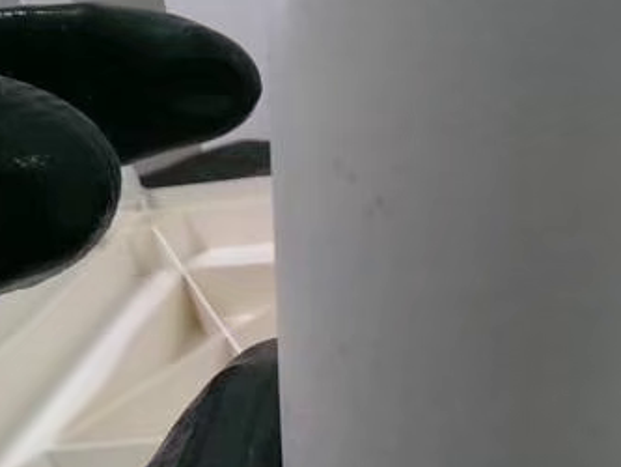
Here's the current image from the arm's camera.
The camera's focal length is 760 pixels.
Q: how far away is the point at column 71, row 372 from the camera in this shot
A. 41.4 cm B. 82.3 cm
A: A
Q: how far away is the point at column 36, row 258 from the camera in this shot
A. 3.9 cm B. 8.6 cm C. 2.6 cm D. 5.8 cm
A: B
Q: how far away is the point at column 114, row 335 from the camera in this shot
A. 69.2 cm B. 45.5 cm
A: B
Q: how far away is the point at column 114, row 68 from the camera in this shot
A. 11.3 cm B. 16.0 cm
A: B
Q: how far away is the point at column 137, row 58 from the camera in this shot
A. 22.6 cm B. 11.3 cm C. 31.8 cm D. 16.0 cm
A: D
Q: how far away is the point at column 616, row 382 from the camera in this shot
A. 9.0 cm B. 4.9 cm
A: B
